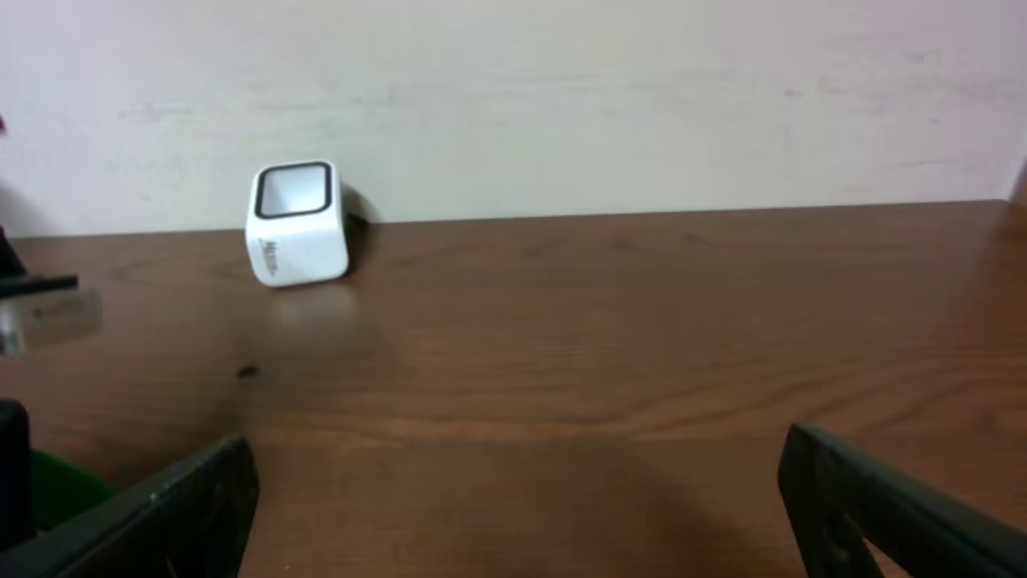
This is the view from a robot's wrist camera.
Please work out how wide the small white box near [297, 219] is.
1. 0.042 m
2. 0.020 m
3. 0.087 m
3

